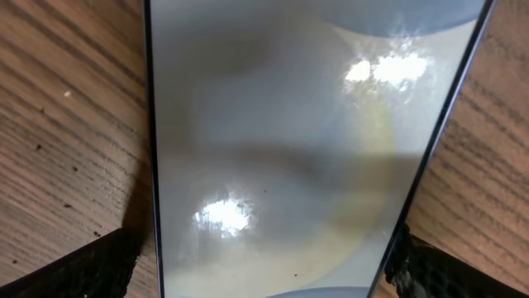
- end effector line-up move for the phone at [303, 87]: right 11 mm, up 55 mm
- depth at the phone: 72 mm
